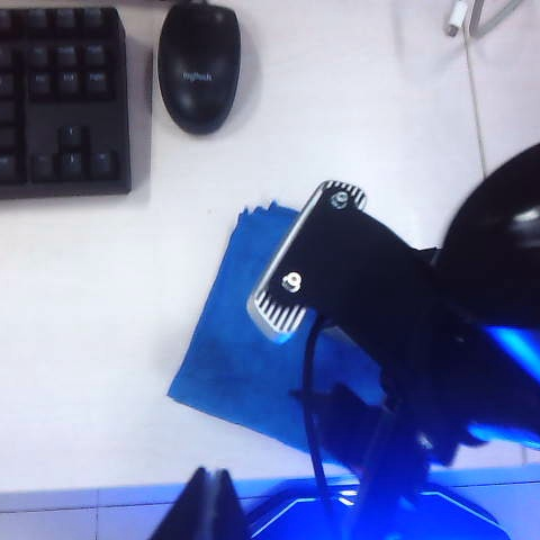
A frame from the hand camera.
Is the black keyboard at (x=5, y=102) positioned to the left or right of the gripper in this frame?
left

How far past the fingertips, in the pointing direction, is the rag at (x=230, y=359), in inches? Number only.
8.6

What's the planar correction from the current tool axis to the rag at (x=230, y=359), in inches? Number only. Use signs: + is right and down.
[-0.6, 5.9]

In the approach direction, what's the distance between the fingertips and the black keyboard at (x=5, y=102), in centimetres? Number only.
30.1

